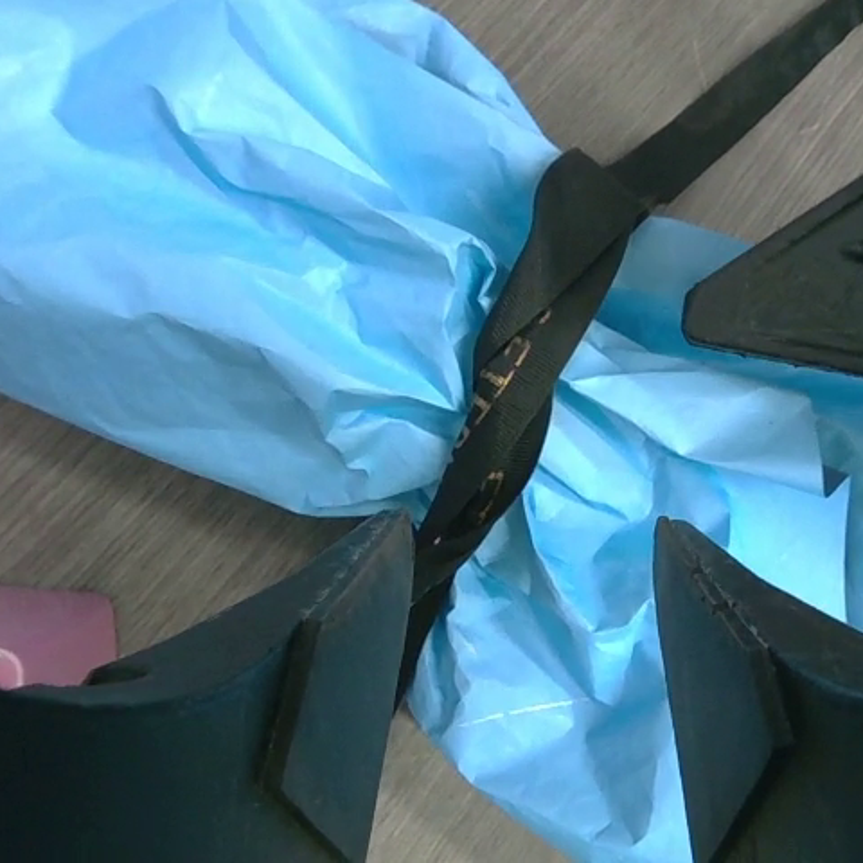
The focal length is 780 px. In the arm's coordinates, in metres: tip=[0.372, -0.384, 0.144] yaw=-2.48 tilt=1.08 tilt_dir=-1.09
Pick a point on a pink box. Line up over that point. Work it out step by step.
Pink box: at (11, 637)
Where the gripper would land: (478, 537)
Offset right in the picture ≈ -0.100 m
Offset up in the picture ≈ -0.023 m
Picture right, in the arm's axes = (cos(yaw), sin(yaw)) = (cos(-2.48), sin(-2.48)) = (-0.789, -0.614)
Picture up, in the arm's axes = (-sin(yaw), cos(yaw)) = (0.614, -0.789)
Move = offset right × picture right + offset up × picture up = -0.100 × (-0.789, -0.614) + (-0.023) × (0.614, -0.789) = (0.065, 0.080) m
Goal = tip + move = (0.372, -0.384) + (0.065, 0.080) = (0.437, -0.304) m
Length of the move = √(0.065² + 0.080²) = 0.103 m
Lined up already (within 0.02 m)? 0.103 ≥ 0.02, so no
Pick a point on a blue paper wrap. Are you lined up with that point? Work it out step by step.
Blue paper wrap: at (175, 202)
Where the gripper would land: (478, 537)
Offset right in the picture ≈ -0.070 m
Offset up in the picture ≈ 0.071 m
Picture right, in the arm's axes = (cos(yaw), sin(yaw)) = (cos(-2.48), sin(-2.48)) = (-0.789, -0.614)
Picture up, in the arm's axes = (-sin(yaw), cos(yaw)) = (0.614, -0.789)
Move = offset right × picture right + offset up × picture up = -0.070 × (-0.789, -0.614) + 0.071 × (0.614, -0.789) = (0.099, -0.013) m
Goal = tip + move = (0.372, -0.384) + (0.099, -0.013) = (0.471, -0.397) m
Length of the move = √(0.099² + (-0.013)²) = 0.100 m
Lined up (within 0.02 m)? 0.100 ≥ 0.02, so no
